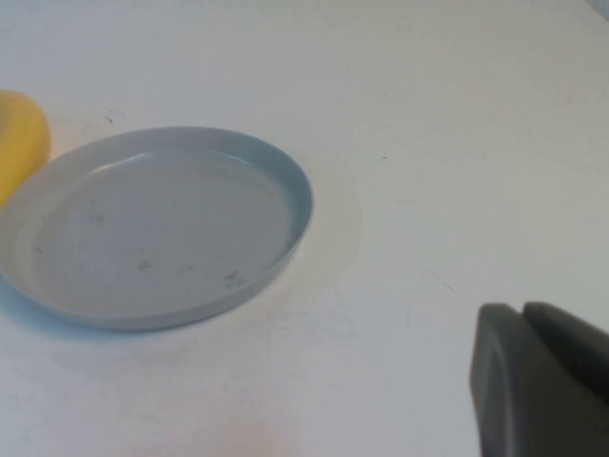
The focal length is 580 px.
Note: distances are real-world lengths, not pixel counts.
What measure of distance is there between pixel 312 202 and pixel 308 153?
0.08 meters

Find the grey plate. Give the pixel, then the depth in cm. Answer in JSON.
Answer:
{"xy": [285, 182], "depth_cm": 38.6}

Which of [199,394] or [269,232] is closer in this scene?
[199,394]

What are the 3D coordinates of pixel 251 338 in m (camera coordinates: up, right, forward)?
(-0.051, -0.027, 0.302)

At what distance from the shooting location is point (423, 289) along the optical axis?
12.77 inches

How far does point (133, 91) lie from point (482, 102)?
0.973 ft

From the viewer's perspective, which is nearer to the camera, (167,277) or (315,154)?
(167,277)

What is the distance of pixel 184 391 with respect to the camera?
11.01 inches

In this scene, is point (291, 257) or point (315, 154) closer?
point (291, 257)

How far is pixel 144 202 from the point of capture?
381 mm

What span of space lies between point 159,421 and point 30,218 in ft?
0.57

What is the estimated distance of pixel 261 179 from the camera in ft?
1.29

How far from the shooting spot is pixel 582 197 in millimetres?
382

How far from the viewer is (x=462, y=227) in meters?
0.36

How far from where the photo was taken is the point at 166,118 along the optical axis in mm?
470

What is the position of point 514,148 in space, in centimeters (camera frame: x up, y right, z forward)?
(6.8, 15.6, 42.8)

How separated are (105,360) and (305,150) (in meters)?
0.21

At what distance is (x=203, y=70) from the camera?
0.53m
